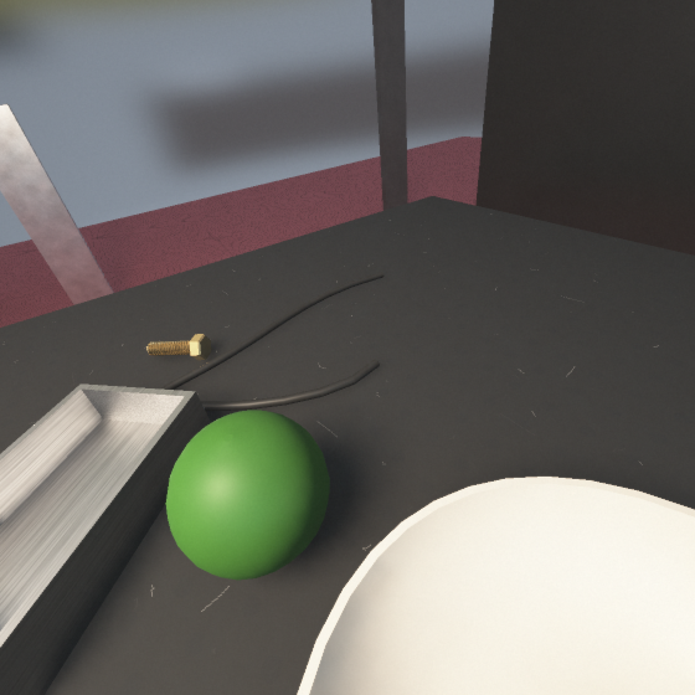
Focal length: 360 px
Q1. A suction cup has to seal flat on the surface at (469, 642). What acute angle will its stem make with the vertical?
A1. 28 degrees.

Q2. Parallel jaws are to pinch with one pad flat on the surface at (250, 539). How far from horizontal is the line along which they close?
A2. 26 degrees.

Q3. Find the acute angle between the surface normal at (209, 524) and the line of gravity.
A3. 50 degrees.

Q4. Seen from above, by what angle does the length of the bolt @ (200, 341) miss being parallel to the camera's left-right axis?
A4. 6 degrees.

